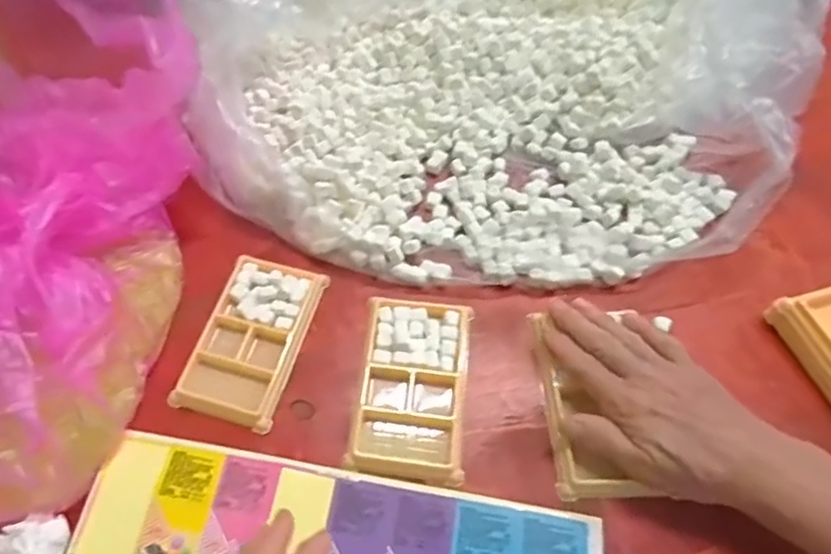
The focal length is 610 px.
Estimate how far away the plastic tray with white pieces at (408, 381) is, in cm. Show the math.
Edges: (422, 302), (403, 479)
Real size ≈ 13.0 cm
Apparent size = √((422 − 403)² + (479 − 302)²) = 178 px
Depth = focal length × real size ÷ apparent size = 610 × 13.0 ÷ 178 = 44.6 cm
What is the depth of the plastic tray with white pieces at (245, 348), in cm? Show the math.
Edges: (278, 264), (217, 418)
Real size ≈ 12.9 cm
Apparent size = √((278 − 217)² + (418 − 264)²) = 166 px
Depth = focal length × real size ÷ apparent size = 610 × 12.9 ÷ 166 = 47.4 cm
